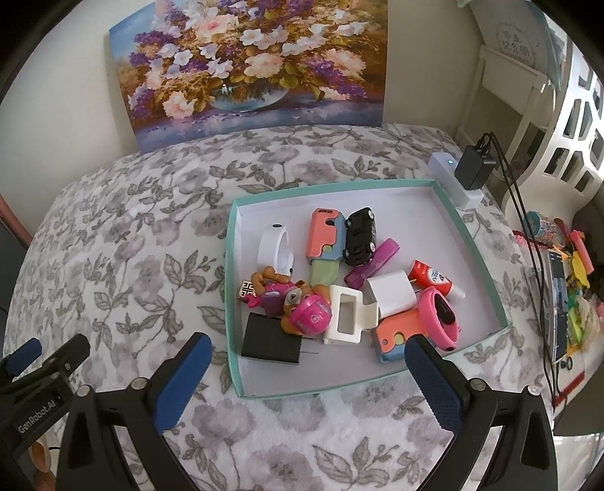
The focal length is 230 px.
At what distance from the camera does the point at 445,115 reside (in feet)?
1.425

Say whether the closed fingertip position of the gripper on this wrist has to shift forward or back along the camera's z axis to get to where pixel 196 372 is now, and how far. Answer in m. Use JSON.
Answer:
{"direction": "back", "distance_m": 0.043}

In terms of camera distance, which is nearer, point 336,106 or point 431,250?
point 431,250

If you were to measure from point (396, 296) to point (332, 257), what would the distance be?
0.078 metres

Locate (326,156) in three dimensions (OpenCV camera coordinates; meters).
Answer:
(0.035, -0.184, 0.361)

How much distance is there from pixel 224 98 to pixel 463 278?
1.745 feet

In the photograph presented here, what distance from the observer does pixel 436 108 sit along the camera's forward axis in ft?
1.391

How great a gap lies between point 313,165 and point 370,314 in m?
0.261

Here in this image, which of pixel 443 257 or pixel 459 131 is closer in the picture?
pixel 443 257

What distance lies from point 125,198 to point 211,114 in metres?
0.254

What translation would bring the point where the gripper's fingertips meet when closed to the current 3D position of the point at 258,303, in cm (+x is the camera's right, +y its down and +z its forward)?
(-4.2, -0.4, 6.8)

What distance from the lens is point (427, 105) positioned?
420mm

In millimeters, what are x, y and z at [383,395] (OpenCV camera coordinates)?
(74, 124, 189)

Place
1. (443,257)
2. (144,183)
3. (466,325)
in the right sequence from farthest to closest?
(144,183) > (443,257) > (466,325)

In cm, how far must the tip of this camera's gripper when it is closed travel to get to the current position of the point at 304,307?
4.2

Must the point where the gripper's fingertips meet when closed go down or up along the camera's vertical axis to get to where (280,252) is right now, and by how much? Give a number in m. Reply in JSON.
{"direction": "up", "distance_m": 0.051}

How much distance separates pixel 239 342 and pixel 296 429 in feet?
0.334

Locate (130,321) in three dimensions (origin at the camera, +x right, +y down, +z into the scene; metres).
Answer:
(-0.227, 0.071, 0.231)

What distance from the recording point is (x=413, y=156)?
1.205ft

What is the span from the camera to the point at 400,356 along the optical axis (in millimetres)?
192

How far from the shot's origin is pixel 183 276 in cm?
26.1

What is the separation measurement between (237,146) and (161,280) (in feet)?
0.960

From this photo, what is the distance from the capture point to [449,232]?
0.907ft

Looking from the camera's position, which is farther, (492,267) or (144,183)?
(144,183)

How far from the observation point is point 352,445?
16.5cm

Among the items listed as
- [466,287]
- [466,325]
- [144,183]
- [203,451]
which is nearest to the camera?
[203,451]

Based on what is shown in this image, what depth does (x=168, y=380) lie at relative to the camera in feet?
0.220
